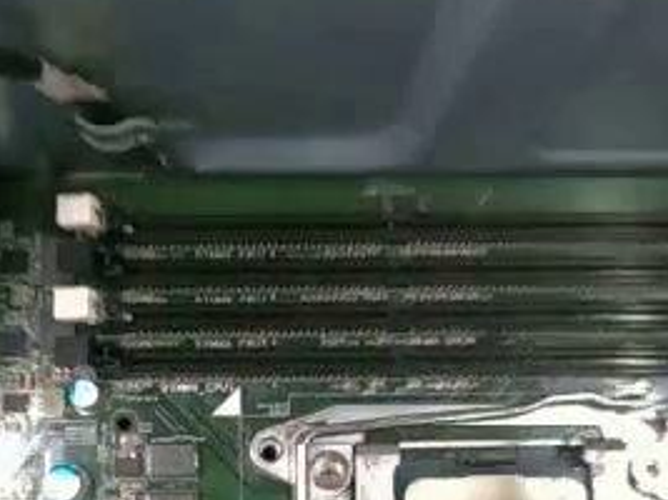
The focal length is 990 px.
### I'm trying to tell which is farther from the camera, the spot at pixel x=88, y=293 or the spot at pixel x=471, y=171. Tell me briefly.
The farther one is the spot at pixel x=471, y=171.

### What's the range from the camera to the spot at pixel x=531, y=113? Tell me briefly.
It's 21.4 centimetres away.

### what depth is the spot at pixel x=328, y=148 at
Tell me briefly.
About 22.9 centimetres from the camera.

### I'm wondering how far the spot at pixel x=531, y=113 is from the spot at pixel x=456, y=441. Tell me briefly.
I'd say 7.1 centimetres.

